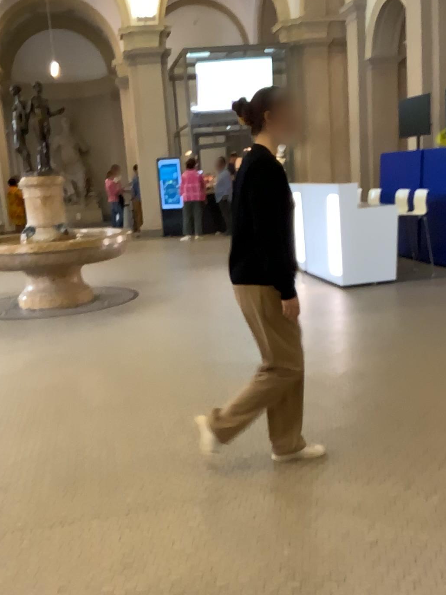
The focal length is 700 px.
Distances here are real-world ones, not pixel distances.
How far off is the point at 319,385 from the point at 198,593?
232cm

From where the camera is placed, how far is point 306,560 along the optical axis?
2.50 m

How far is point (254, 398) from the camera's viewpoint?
3171mm

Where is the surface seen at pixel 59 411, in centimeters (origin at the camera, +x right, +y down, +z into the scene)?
(-102, 71, 431)

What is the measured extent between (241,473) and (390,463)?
0.71 meters

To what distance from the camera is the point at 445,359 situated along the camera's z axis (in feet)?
15.9

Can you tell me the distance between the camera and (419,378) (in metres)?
4.49

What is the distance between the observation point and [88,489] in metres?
3.20

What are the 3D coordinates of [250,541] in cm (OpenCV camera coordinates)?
(11, 94, 266)

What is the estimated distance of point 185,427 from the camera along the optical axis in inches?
154

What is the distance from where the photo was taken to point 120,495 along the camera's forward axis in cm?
312

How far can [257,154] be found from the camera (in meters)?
2.96

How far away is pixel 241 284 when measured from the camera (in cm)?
307

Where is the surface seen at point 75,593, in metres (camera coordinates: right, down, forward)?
(-0.52, 1.03, 2.40)
